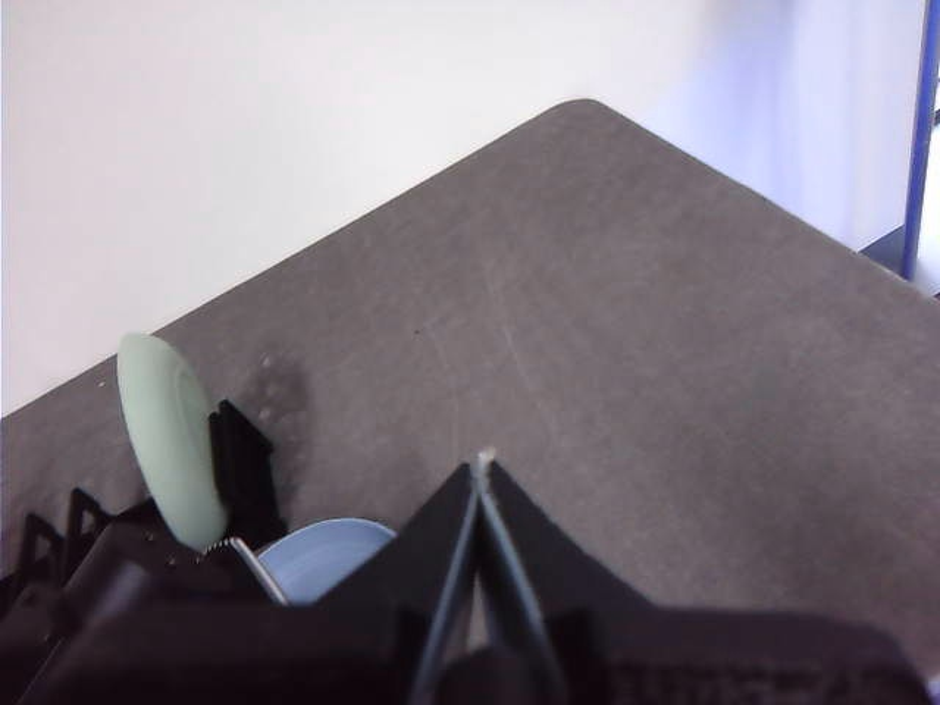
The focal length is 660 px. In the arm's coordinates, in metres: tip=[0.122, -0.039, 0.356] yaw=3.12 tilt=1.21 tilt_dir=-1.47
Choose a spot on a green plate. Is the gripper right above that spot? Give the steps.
Green plate: pixel (171, 442)
Spot straight below the gripper: below the image
Offset right in the image ~ -0.295 m
Offset up in the image ~ 0.227 m
Image right, in the arm's axes = (cos(yaw), sin(yaw)) = (cos(3.12), sin(3.12)) = (-1.000, 0.022)
Image up, in the arm's axes = (-sin(yaw), cos(yaw)) = (-0.022, -1.000)
Move = offset right * image right + offset up * image up = -0.295 * (-1.000, 0.022) + 0.227 * (-0.022, -1.000) = (0.290, -0.233) m
New position = tip + move = (0.122, -0.039) + (0.290, -0.233) = (0.412, -0.272) m
Distance to move = sqrt(0.290**2 + (-0.233)**2) = 0.372 m
Lined up (within 0.02 m)? 0.372 >= 0.02, so no
